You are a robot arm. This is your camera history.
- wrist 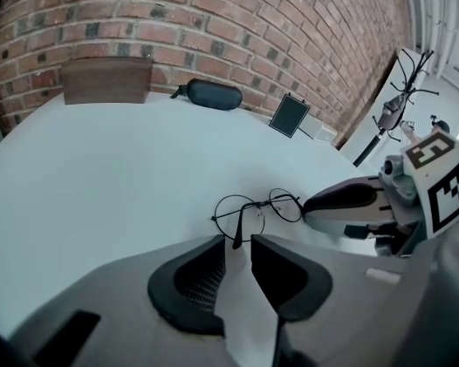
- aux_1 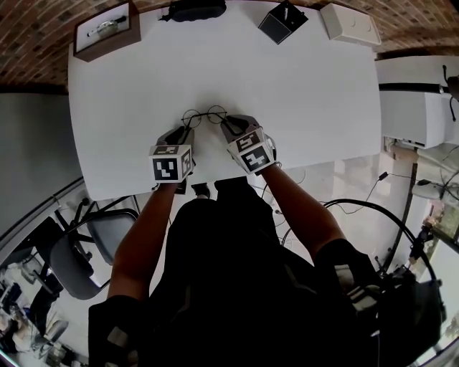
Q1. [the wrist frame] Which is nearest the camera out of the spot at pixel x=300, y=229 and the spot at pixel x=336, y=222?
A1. the spot at pixel x=336, y=222

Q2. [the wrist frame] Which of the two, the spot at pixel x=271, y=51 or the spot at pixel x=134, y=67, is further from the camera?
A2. the spot at pixel x=271, y=51

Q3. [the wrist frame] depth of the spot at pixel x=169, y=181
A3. 14 cm

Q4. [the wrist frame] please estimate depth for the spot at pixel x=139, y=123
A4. 19 cm

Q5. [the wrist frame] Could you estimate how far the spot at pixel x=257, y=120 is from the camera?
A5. 40 cm

